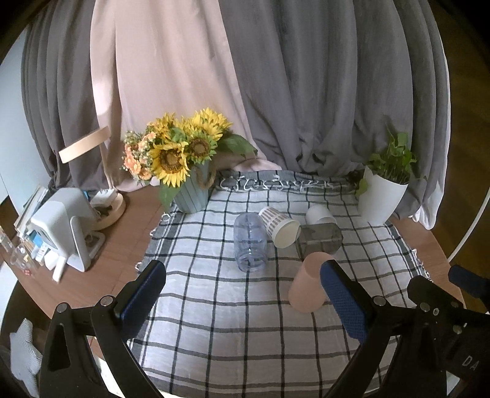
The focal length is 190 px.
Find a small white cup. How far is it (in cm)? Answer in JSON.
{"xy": [284, 230], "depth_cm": 38.9}
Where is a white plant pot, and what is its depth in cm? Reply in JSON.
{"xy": [382, 198], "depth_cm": 39.4}
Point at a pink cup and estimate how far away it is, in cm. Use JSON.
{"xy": [307, 296], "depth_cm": 26.3}
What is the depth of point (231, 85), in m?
0.480
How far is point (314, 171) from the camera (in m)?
0.604
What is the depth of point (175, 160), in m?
0.351
